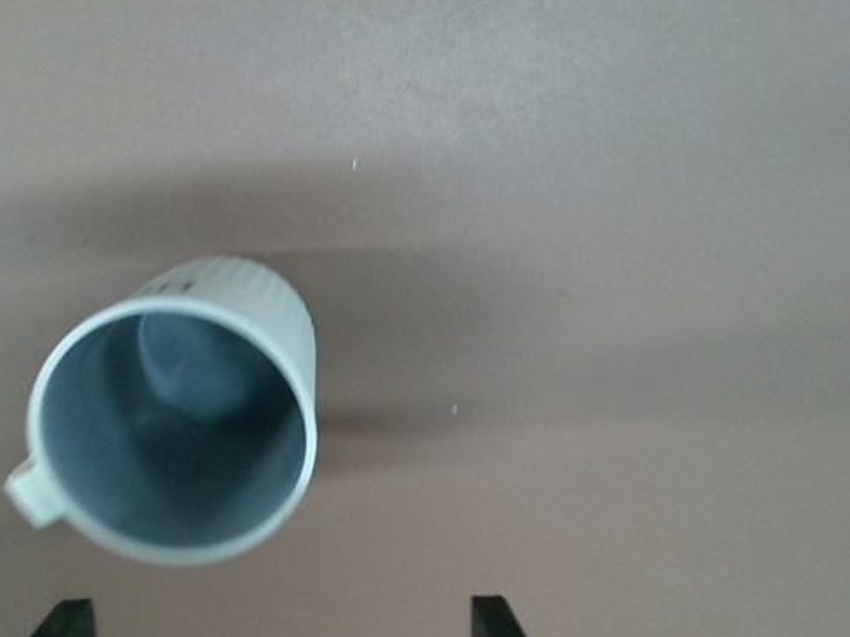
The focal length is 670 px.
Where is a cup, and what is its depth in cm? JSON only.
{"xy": [173, 424], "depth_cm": 27.6}
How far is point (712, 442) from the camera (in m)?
0.290
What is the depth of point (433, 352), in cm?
28.0
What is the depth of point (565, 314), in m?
0.273
